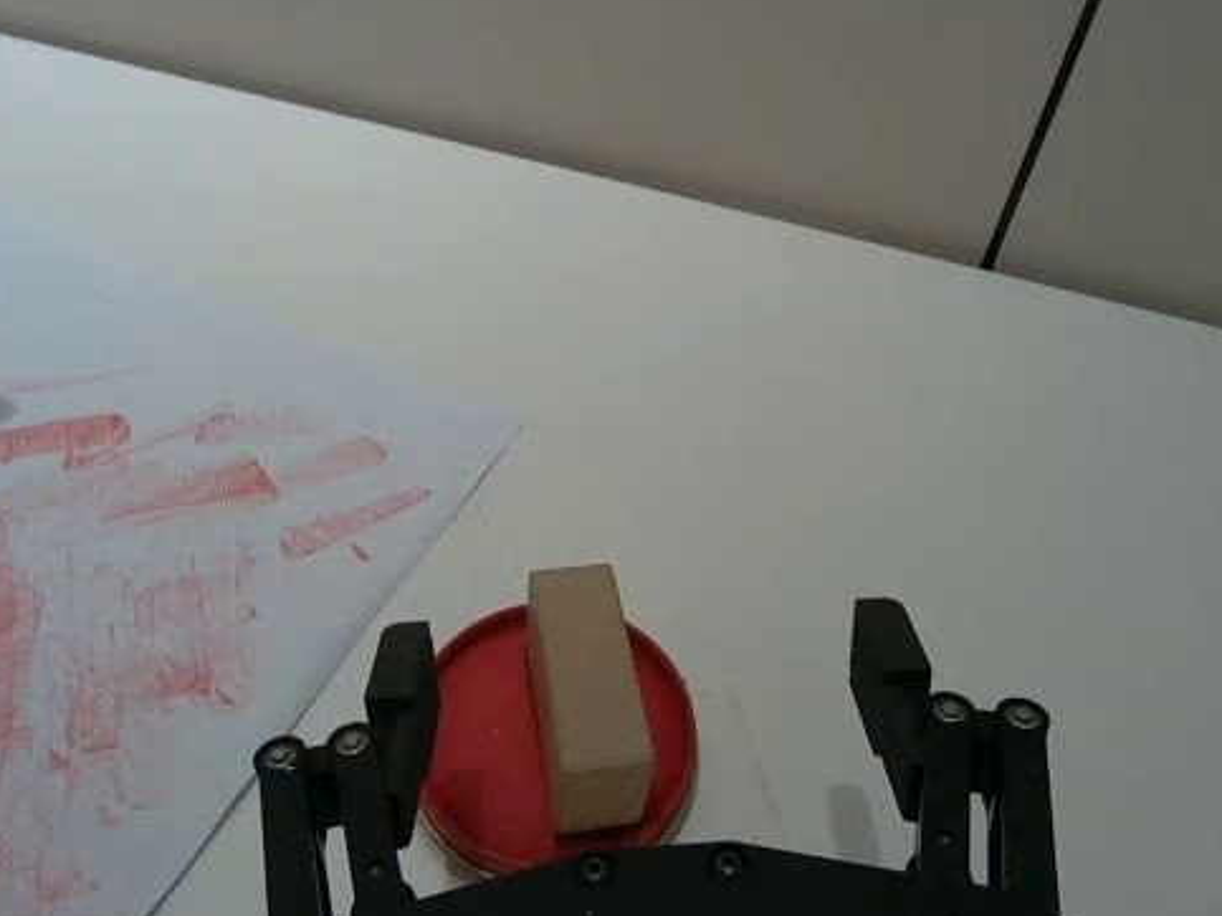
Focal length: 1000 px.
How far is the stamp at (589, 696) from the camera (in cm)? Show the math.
Actual span ≈ 5.0 cm
Endpoints: (569, 568), (610, 825)
Span in the image = √((610 - 569)² + (825 - 568)²) = 260 px
Distance from the camera = focal length · actual span / span in the image = 1000 · 5.0 / 260 = 19.2 cm
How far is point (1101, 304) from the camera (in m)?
0.386
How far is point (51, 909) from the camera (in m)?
0.188
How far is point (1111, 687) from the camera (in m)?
0.255
